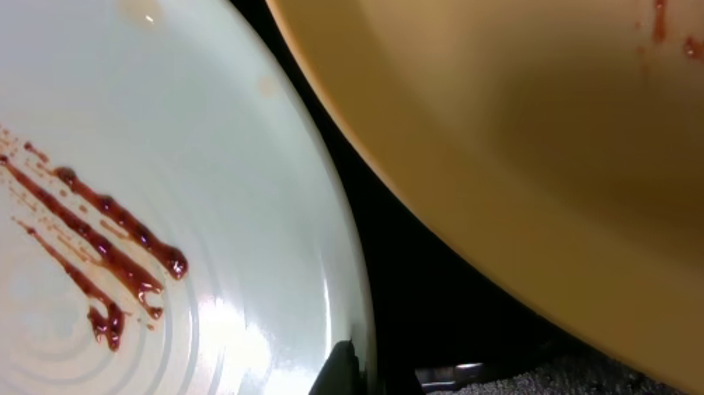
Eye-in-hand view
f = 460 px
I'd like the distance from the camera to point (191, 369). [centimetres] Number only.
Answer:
10.9
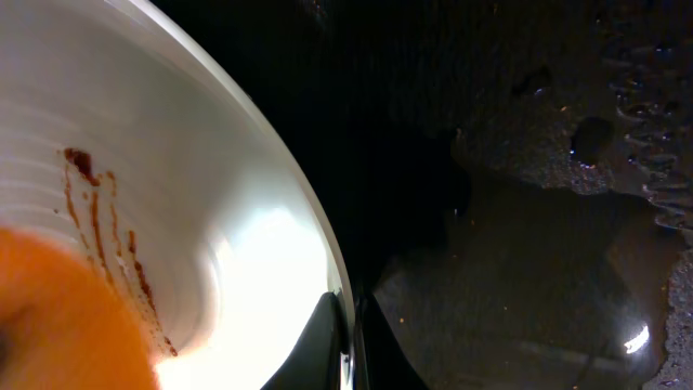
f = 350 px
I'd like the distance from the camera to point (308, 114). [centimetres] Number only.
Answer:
7.9
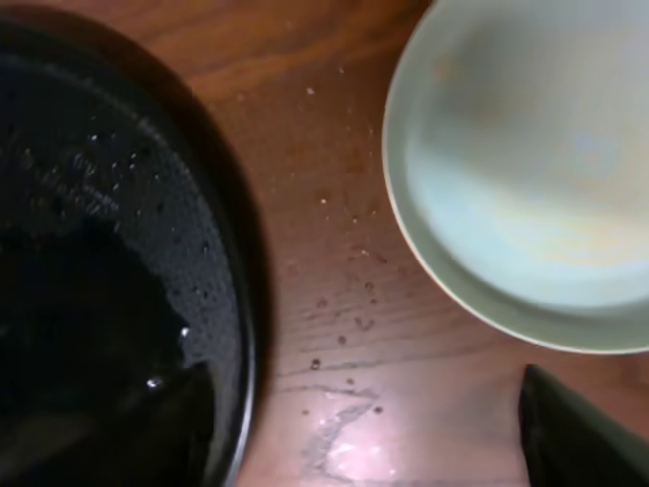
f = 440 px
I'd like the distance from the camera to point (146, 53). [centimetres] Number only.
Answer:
25.8
